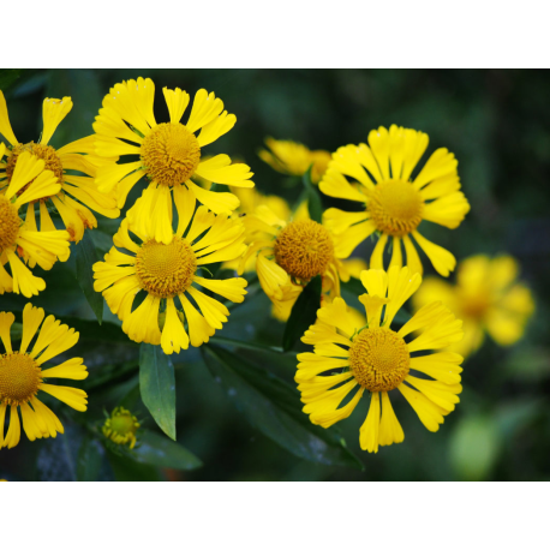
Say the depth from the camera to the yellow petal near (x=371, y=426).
25.3 centimeters

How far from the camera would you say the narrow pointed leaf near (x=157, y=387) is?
24.3 centimeters

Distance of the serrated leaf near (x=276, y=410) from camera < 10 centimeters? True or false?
false

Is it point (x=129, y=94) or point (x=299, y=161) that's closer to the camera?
point (x=129, y=94)

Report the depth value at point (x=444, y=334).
25.6 centimeters

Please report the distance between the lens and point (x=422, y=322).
26.0 centimeters

